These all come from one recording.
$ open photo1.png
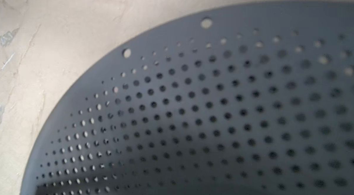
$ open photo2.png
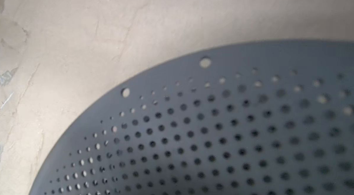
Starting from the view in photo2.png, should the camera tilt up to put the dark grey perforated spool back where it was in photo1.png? no
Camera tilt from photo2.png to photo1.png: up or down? down
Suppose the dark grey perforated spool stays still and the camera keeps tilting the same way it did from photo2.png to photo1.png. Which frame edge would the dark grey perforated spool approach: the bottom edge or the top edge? the top edge
